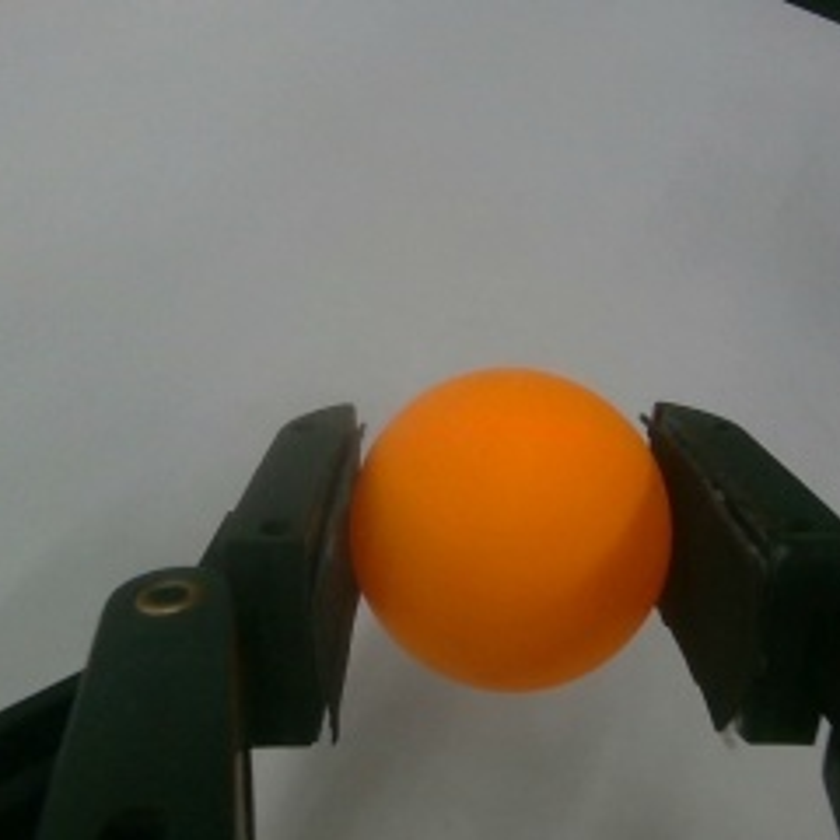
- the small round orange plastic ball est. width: 3.2 cm
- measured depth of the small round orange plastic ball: 6.8 cm
